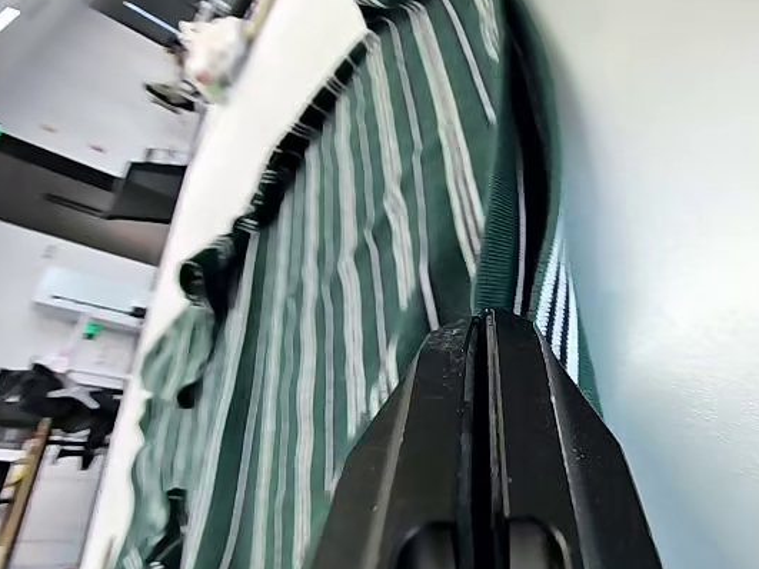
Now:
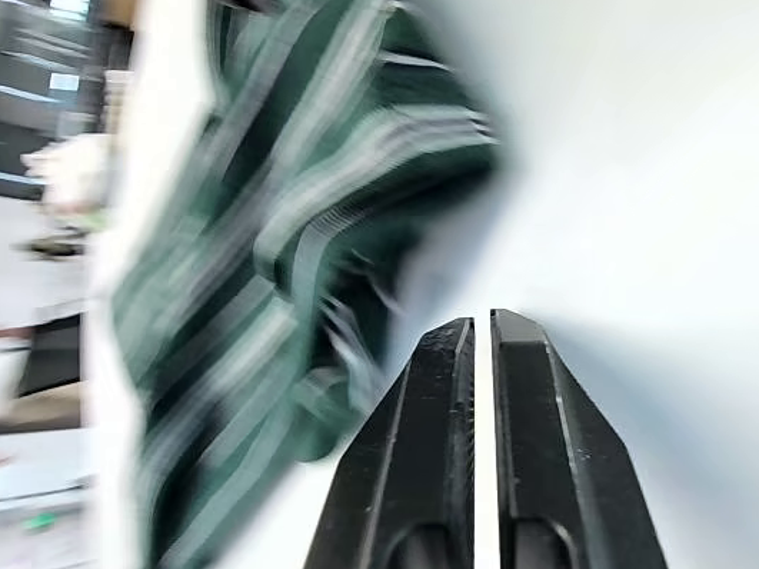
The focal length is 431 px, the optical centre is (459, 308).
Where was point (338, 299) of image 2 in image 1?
moved
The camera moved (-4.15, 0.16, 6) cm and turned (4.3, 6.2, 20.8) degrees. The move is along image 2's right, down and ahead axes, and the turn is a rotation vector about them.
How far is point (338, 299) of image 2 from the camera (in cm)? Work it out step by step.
Same point in image 1: it moved, so can't triangulate
Estimated depth ≈ 12.7 cm
